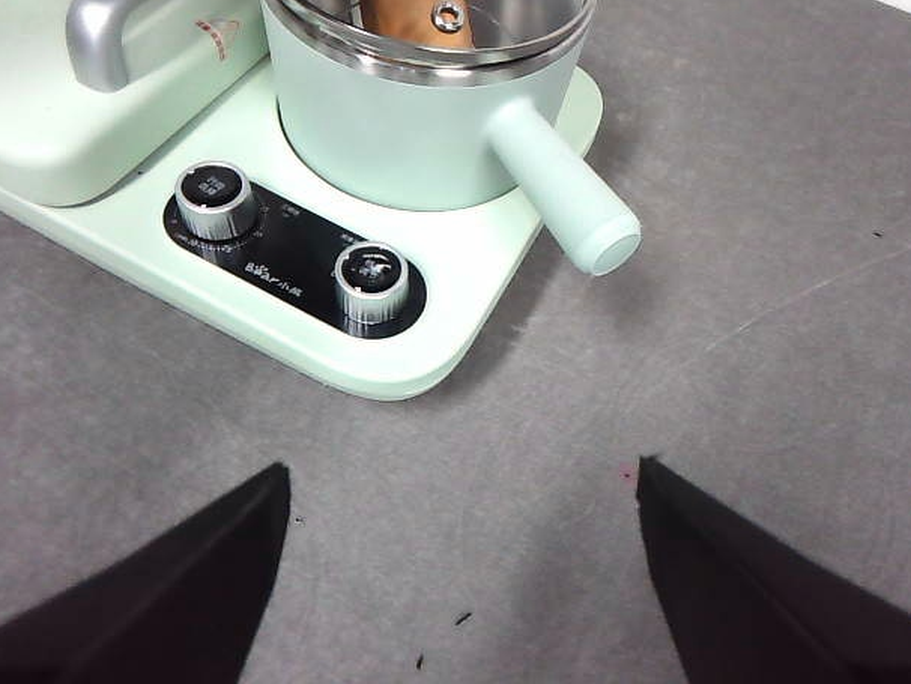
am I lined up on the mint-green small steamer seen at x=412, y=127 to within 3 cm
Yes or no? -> No
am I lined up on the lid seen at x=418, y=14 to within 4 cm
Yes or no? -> No
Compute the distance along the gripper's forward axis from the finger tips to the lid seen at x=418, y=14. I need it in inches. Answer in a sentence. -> The gripper's remaining advance to be level with the lid seen at x=418, y=14 is 9.3 in.
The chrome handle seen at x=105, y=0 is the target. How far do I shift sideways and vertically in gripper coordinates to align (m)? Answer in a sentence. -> The in-plane displacement from the gripper axis to the chrome handle seen at x=105, y=0 amounts to 0.159 m to the left and 0.096 m up.
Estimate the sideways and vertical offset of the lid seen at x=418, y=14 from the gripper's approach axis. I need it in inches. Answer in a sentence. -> In the gripper's own frame, pointing the fingers straight at the lid seen at x=418, y=14 calls for a shift of 0.8 in to the left and 3.6 in up.
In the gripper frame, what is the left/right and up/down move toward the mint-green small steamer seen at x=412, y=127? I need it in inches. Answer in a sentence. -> In the tool frame, pointing the fingers straight at the mint-green small steamer seen at x=412, y=127 calls for a shift of 0.9 in to the left and 1.7 in up.
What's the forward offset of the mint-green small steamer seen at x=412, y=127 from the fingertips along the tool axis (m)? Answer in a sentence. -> Counting only the direction the gripper points, the mint-green small steamer seen at x=412, y=127 is ahead of the jaw tips by 0.206 m.
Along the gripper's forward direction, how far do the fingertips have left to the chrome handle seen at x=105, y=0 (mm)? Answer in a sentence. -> The forward offset of the chrome handle seen at x=105, y=0 from the gripper's fingertips along the gripper's pointing direction is 230 mm.
